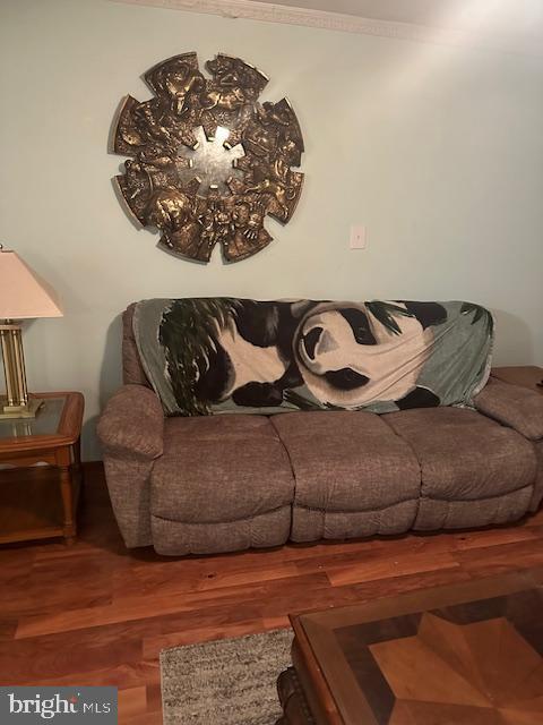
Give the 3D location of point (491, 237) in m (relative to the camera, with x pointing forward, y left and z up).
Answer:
(2.89, -1.31, 0.75)

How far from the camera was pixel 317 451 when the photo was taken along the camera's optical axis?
6.43 feet

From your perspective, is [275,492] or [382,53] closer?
[275,492]

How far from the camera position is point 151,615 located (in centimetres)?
167

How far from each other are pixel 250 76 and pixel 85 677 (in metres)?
2.55

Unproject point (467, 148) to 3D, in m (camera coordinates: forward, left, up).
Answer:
(2.73, -1.11, 1.20)

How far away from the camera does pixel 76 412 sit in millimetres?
2111

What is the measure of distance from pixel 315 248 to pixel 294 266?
0.49ft

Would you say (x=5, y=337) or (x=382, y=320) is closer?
(x=5, y=337)

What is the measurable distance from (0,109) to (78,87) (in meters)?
0.36

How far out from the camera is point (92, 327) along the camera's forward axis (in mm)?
2486

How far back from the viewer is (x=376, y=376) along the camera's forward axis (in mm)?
2457

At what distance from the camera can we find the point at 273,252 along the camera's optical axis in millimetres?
2604

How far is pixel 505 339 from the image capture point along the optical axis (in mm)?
3078

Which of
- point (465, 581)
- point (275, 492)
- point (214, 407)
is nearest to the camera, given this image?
point (465, 581)

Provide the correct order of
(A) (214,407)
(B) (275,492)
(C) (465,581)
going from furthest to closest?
(A) (214,407), (B) (275,492), (C) (465,581)

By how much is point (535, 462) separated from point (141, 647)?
5.63 ft

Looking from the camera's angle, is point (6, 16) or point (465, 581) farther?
point (6, 16)

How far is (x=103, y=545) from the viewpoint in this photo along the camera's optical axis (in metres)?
2.03

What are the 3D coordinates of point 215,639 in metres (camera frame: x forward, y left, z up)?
(1.58, 0.18, -0.90)

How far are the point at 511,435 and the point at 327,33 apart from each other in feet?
7.01

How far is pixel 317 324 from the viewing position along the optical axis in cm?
244

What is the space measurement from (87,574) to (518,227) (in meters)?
2.93
